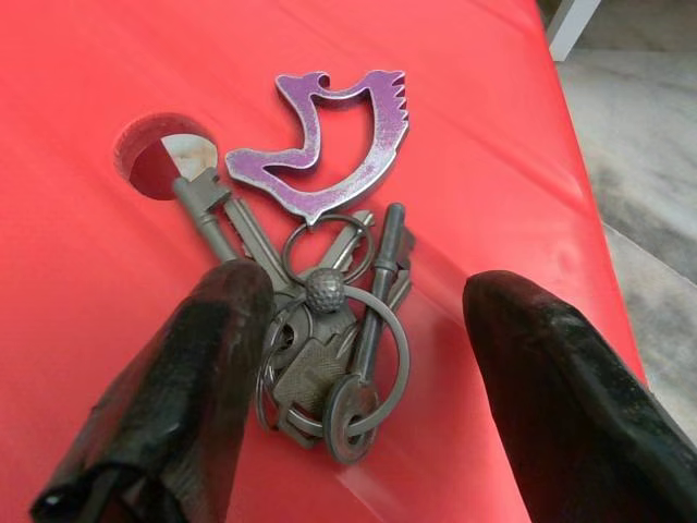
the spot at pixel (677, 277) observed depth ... 24.2 in
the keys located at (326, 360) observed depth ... 3.9 in
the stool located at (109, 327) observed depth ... 4.2 in
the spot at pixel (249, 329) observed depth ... 3.1 in
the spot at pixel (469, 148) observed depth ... 5.2 in
